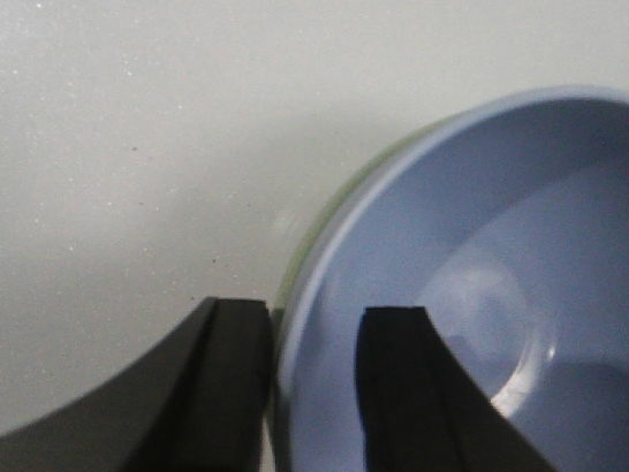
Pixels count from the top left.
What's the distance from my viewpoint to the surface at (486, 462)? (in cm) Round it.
7 centimeters
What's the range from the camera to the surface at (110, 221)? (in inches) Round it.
7 inches
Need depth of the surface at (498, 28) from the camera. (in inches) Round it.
8 inches
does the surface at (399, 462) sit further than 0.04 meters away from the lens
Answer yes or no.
yes
